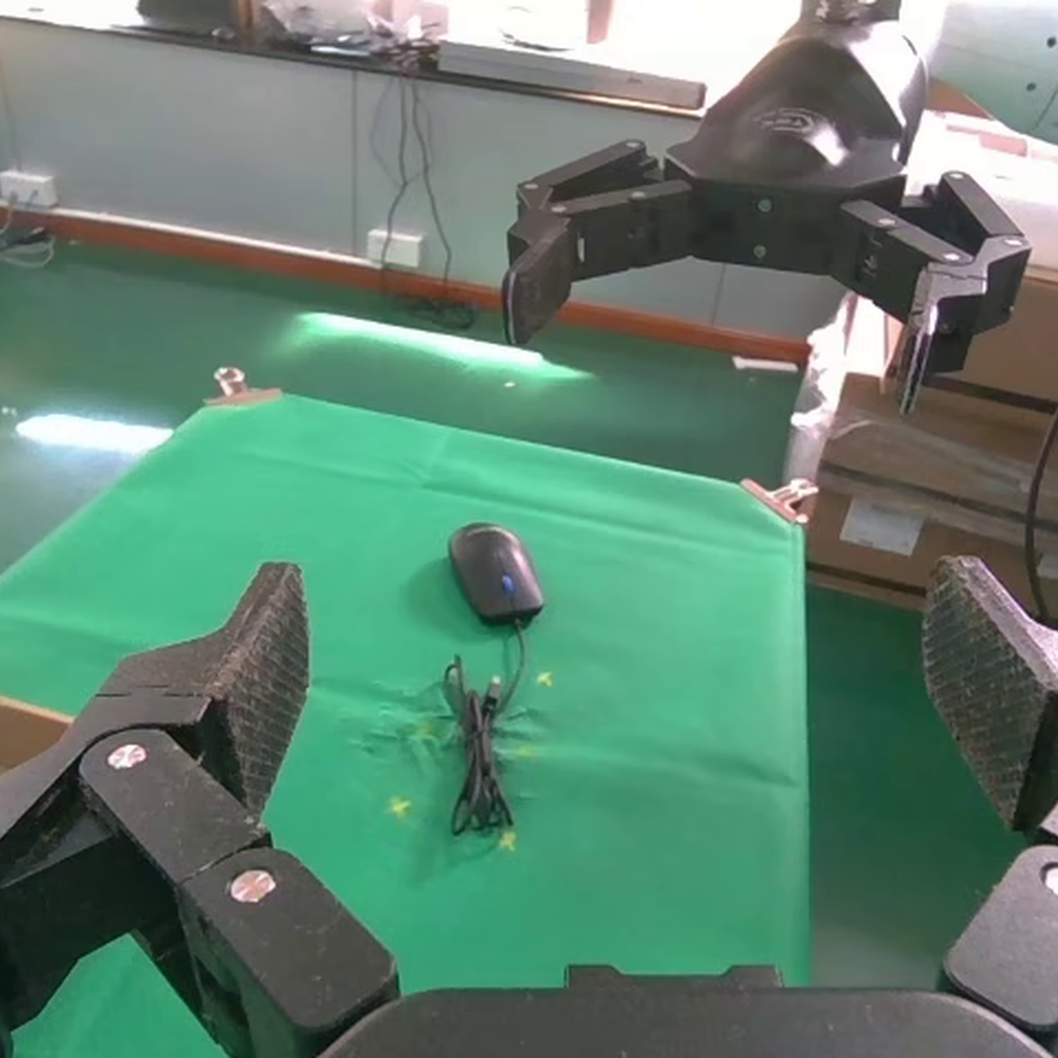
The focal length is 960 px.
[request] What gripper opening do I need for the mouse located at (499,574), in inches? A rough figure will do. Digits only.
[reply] 2
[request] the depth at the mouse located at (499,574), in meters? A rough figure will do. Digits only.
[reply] 0.71
